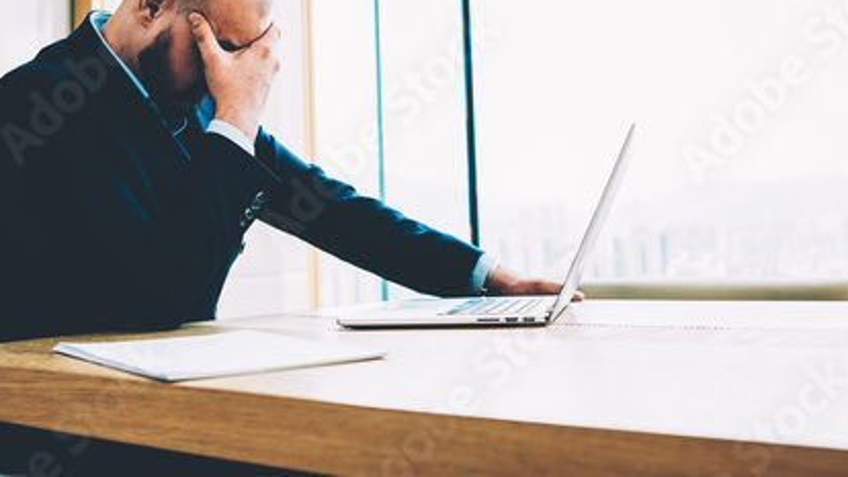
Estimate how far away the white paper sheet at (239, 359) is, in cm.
84.9
